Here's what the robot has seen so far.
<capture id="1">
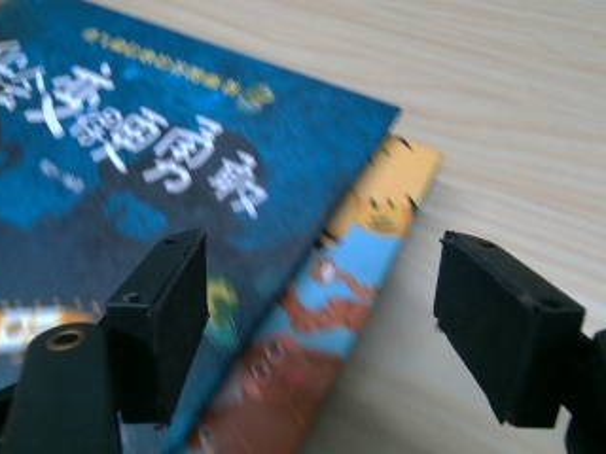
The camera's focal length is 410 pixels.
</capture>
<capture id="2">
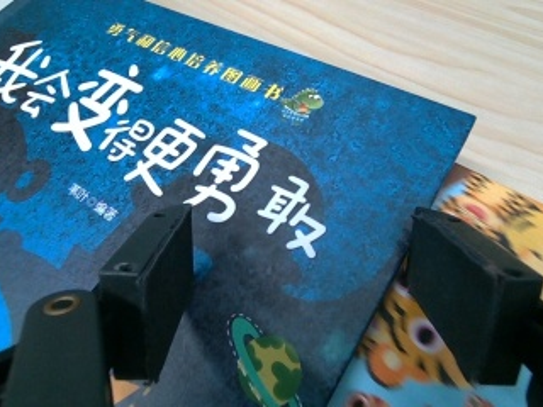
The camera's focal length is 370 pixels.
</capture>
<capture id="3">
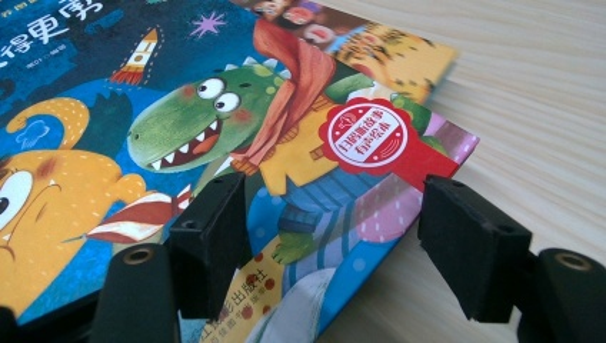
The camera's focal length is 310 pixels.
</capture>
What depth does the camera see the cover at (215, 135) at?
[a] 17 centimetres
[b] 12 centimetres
b

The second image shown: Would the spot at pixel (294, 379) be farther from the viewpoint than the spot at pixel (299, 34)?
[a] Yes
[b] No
b

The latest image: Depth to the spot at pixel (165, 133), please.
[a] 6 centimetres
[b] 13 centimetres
b

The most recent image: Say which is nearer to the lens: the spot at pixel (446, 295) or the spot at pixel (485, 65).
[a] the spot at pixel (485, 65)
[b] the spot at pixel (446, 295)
b

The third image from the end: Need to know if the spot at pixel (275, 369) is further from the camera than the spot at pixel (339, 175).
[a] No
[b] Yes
a

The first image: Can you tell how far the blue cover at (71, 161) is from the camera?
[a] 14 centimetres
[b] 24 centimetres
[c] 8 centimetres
a

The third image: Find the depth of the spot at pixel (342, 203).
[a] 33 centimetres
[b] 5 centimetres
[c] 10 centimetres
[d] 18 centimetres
c

